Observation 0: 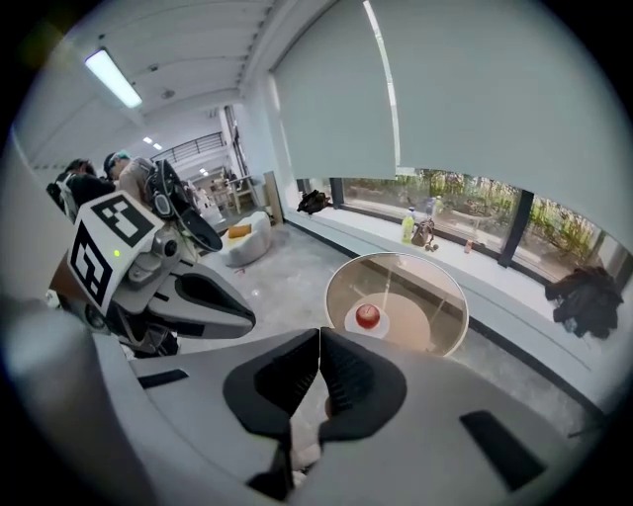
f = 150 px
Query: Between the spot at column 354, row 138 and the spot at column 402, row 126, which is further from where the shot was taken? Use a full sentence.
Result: Comparing the spot at column 354, row 138 and the spot at column 402, row 126, the more distant object is the spot at column 354, row 138.
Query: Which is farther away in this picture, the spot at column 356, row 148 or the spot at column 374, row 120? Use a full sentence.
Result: Checking the spot at column 356, row 148 against the spot at column 374, row 120, the farther from the camera turns out to be the spot at column 356, row 148.
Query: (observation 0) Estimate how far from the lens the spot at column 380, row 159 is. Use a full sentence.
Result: The spot at column 380, row 159 has a depth from the camera of 933 mm.
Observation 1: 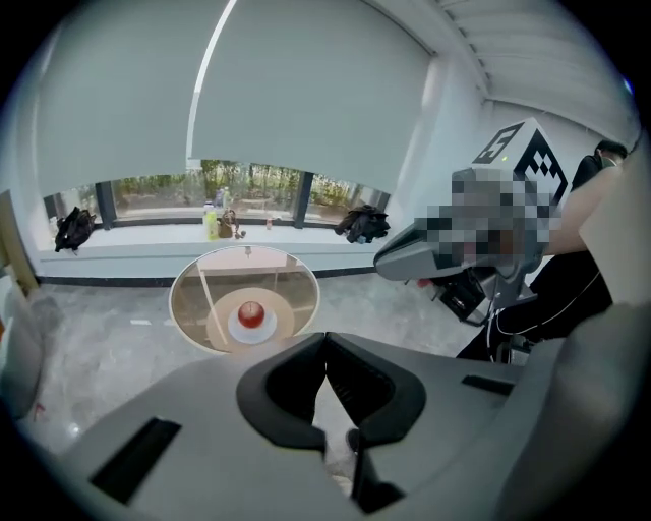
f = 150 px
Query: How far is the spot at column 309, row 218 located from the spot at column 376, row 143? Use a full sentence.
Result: Measured in 3D, the distance from the spot at column 309, row 218 to the spot at column 376, row 143 is 875 mm.
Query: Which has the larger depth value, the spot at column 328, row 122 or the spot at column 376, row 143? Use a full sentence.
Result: Checking the spot at column 328, row 122 against the spot at column 376, row 143, the farther from the camera turns out to be the spot at column 376, row 143.
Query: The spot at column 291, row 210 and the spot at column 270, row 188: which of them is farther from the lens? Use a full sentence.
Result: Comparing how far the spot at column 291, row 210 and the spot at column 270, row 188 are from the camera, the farther is the spot at column 291, row 210.
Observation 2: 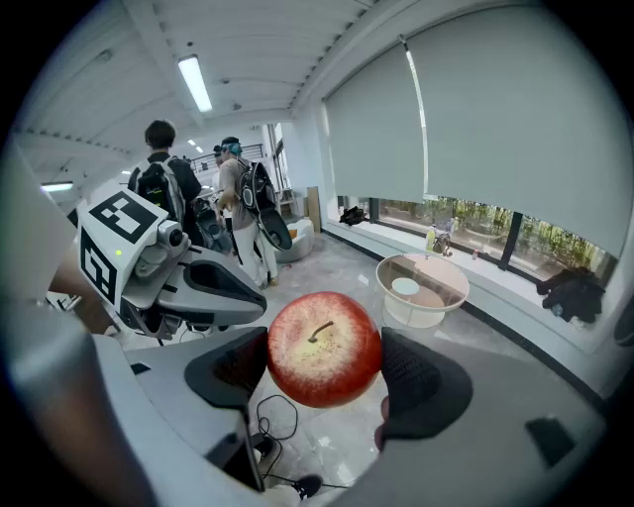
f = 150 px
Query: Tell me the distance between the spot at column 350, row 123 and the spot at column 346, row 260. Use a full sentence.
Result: Measured in 3D, the distance from the spot at column 350, row 123 to the spot at column 346, row 260 is 2146 mm.
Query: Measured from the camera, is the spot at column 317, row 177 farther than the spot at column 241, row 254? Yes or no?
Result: yes
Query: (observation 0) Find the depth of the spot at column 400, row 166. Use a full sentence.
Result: In camera coordinates, the spot at column 400, row 166 has a depth of 843 mm.
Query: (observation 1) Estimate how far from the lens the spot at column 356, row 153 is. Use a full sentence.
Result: The scene depth at the spot at column 356, row 153 is 1073 mm.
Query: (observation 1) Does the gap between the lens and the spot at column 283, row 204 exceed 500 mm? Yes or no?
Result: yes
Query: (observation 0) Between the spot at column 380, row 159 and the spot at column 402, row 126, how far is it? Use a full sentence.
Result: The spot at column 402, row 126 and the spot at column 380, row 159 sit about 282 mm from each other.
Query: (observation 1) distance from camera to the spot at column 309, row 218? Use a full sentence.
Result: Seen from the camera, the spot at column 309, row 218 lies at a depth of 1322 mm.
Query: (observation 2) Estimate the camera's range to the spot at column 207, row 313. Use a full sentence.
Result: The camera is separated from the spot at column 207, row 313 by 122 mm.
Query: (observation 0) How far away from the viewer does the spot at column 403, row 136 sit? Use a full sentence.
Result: The spot at column 403, row 136 is at a depth of 721 mm.
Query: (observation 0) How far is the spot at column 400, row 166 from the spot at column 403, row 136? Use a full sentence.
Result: Measured in 3D, the distance from the spot at column 400, row 166 to the spot at column 403, row 136 is 196 mm.
